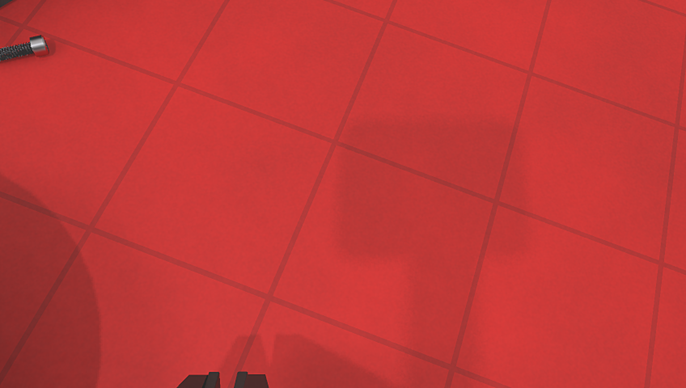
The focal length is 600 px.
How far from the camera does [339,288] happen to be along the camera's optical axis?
12.8 centimetres

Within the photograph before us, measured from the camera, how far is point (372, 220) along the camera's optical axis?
135mm

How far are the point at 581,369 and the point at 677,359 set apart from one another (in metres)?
0.022

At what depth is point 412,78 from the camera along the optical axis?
15.4cm

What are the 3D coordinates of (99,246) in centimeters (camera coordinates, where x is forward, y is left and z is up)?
(12.5, 5.1, -1.1)

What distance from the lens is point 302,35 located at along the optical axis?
155 millimetres

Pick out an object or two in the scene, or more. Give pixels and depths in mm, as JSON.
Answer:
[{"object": "bolt", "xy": [26, 48], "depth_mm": 140}]

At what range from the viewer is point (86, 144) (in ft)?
0.443

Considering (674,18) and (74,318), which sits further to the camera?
(674,18)

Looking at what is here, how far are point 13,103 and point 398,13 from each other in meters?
0.098

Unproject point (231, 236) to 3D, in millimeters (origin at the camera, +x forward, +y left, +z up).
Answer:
(130, 24, -9)

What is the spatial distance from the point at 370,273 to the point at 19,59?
3.80 inches

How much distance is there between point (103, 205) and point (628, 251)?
11.9 cm

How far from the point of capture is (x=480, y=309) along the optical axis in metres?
0.130

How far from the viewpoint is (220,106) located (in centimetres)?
14.3

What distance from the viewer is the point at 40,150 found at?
0.133 meters

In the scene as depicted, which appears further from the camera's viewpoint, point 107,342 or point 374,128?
point 374,128

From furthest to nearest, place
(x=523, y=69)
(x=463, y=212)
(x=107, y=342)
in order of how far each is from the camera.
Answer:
(x=523, y=69)
(x=463, y=212)
(x=107, y=342)
